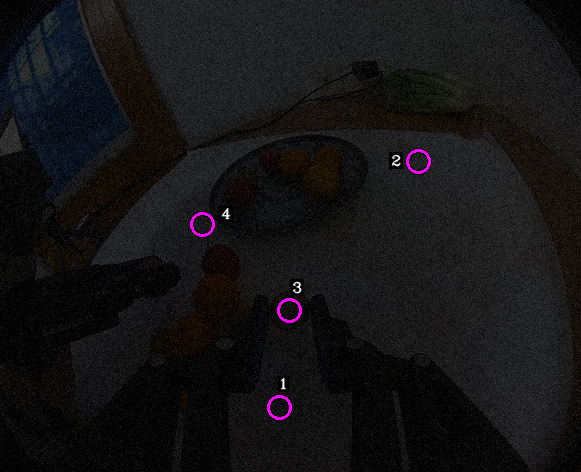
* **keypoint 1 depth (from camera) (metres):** 0.109
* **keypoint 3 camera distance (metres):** 0.118
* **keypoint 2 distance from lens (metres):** 0.217
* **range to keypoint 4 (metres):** 0.242
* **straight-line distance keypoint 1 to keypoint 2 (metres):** 0.272
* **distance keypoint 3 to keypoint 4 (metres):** 0.171
